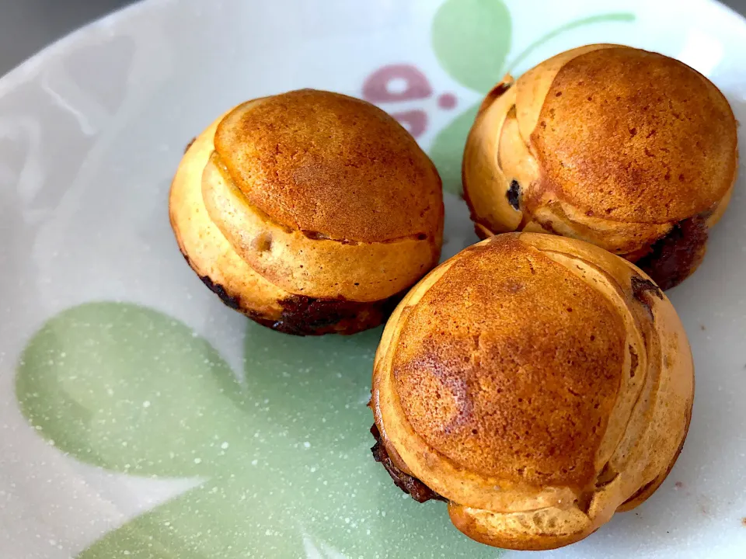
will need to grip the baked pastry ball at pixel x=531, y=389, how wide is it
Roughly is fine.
around 0.05m
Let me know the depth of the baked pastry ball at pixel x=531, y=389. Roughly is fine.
around 0.14m
